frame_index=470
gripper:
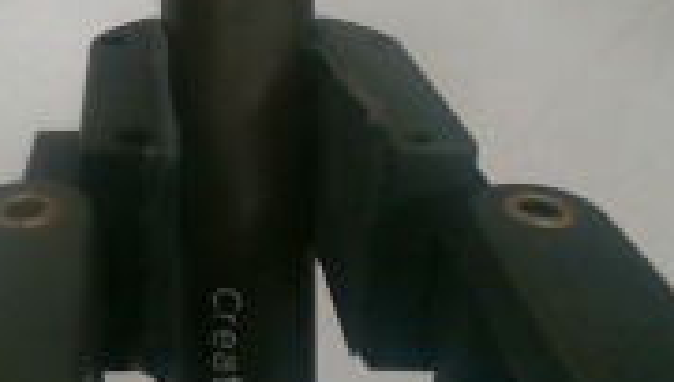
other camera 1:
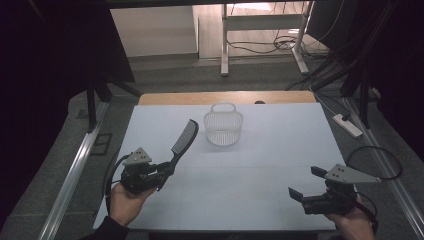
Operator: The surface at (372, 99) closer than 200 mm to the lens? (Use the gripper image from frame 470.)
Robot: yes
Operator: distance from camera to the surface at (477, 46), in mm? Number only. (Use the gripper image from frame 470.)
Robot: 318
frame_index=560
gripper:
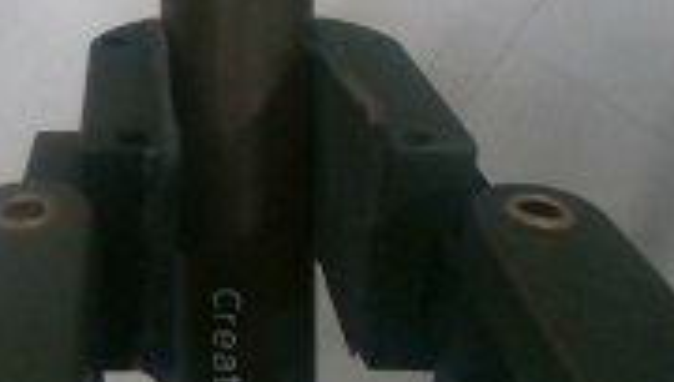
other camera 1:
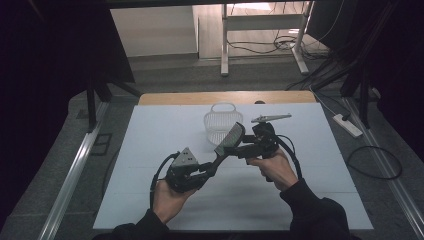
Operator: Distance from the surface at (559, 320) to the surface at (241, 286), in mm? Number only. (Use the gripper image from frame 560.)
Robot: 38
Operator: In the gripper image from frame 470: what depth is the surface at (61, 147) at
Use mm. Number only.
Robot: 90
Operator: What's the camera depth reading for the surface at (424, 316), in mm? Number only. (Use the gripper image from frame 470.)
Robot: 91
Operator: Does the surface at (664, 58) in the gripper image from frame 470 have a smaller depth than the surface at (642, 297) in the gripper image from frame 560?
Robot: no
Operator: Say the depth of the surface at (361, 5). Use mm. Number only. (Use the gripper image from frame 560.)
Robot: 315
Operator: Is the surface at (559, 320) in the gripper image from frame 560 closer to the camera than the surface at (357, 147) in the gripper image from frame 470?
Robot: yes
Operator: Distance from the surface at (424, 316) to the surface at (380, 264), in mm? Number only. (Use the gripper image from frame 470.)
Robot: 9
